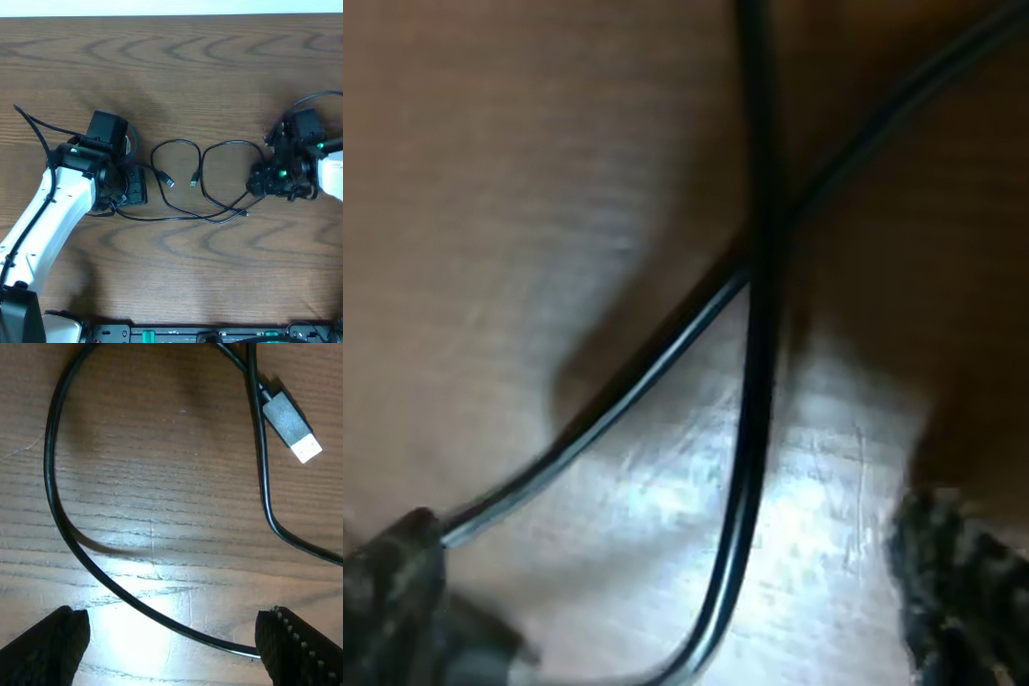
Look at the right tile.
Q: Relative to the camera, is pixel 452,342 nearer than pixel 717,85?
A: no
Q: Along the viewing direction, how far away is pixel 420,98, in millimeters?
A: about 103 mm
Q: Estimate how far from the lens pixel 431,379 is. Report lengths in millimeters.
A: about 121 mm
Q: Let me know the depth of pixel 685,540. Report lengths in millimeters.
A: about 115 mm
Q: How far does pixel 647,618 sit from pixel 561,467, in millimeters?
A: about 36 mm
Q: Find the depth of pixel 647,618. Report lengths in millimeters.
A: about 124 mm
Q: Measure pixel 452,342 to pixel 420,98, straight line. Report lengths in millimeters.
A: about 44 mm
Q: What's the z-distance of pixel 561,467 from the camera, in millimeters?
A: about 118 mm
